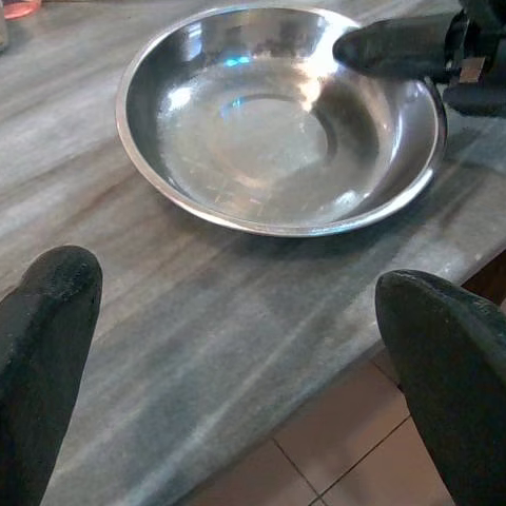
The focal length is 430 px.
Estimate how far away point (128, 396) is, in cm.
15.4
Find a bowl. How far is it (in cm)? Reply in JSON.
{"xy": [280, 117], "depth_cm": 25.6}
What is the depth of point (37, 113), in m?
0.291
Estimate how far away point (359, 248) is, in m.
0.192
